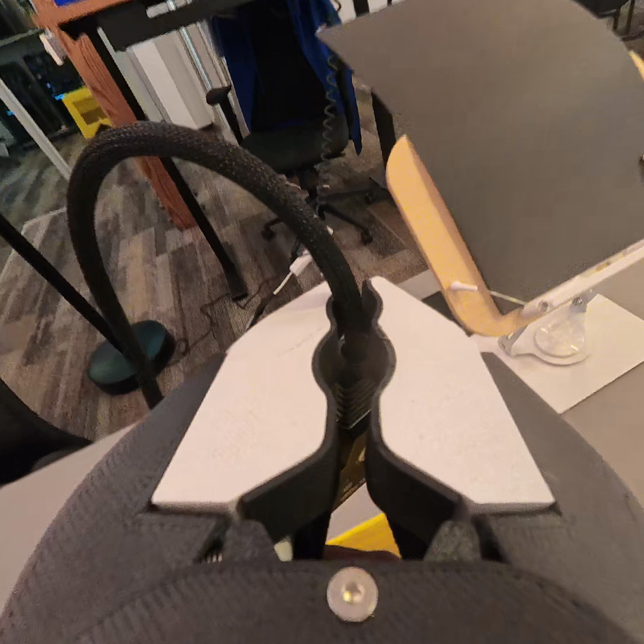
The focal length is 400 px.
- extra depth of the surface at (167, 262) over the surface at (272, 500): 248.2 cm
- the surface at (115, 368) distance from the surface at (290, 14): 174.6 cm
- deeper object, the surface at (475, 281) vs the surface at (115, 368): the surface at (115, 368)
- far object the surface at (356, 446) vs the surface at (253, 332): the surface at (356, 446)
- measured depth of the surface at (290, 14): 177.8 cm
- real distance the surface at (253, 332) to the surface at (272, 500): 4.6 cm
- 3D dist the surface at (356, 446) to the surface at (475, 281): 31.1 cm
